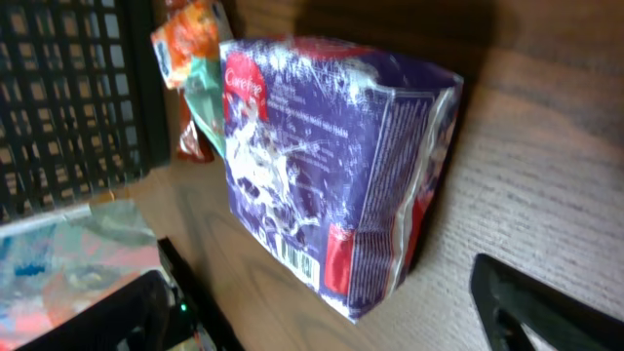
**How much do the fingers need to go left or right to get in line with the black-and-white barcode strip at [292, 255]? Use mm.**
9 mm left

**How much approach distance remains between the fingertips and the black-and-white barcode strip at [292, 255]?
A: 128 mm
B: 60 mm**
B: 60 mm

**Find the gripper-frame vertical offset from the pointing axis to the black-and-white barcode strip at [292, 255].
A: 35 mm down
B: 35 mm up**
A: 35 mm down

